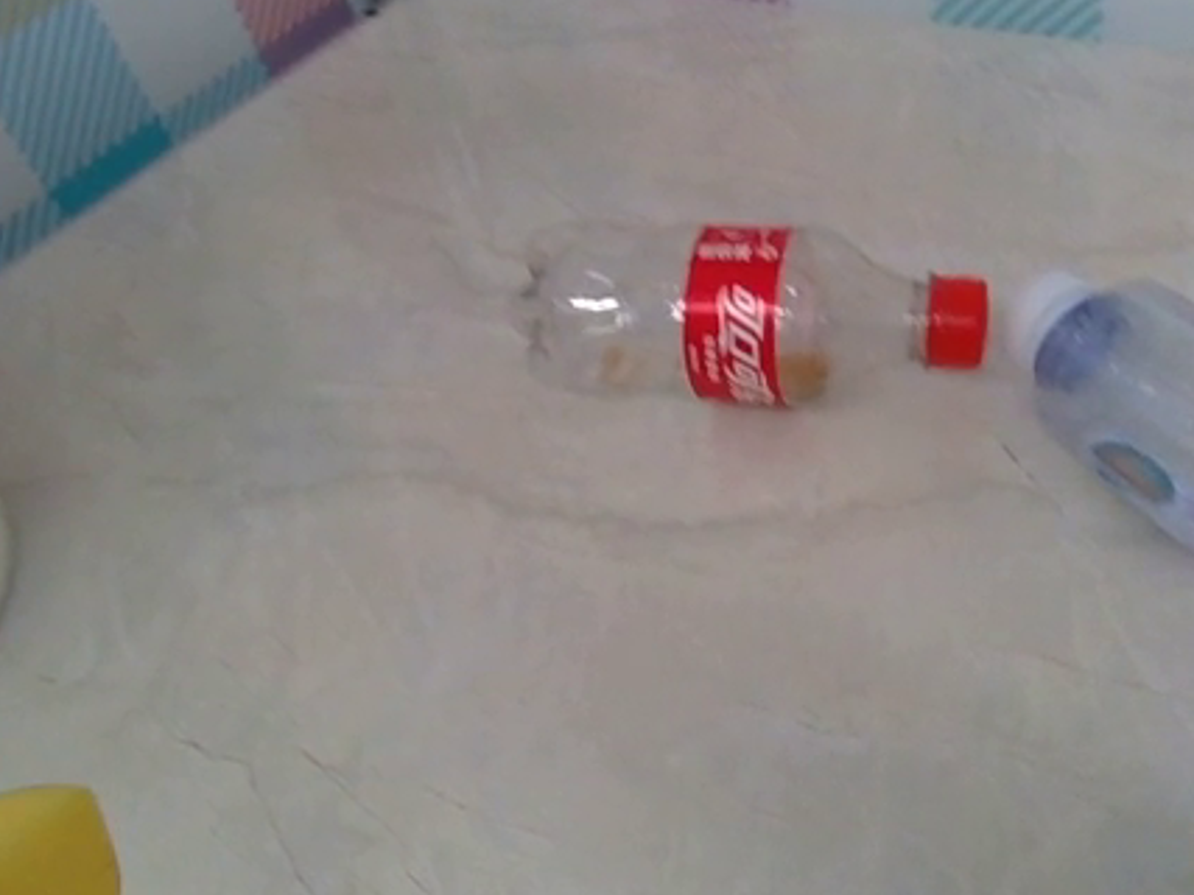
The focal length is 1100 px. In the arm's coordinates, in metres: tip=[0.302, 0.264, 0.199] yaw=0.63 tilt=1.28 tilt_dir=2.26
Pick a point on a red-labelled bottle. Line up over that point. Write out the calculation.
Red-labelled bottle: pixel (736, 317)
Going straight down, the gripper lands: below the picture
Gap right in the picture ≈ 0.003 m
Gap up in the picture ≈ 0.235 m
Picture right, in the arm's axes = (cos(yaw), sin(yaw)) = (cos(0.63), sin(0.63)) = (0.808, 0.589)
Picture up, in the arm's axes = (-sin(yaw), cos(yaw)) = (-0.589, 0.808)
Move = gap right × picture right + gap up × picture up = 0.003 × (0.808, 0.589) + 0.235 × (-0.589, 0.808) = (-0.136, 0.192) m
Goal = tip + move = (0.302, 0.264) + (-0.136, 0.192) = (0.166, 0.456) m
Distance to move = √((-0.136)² + 0.192²) = 0.235 m
Lined up already (within 0.02 m)? 0.235 ≥ 0.02, so no
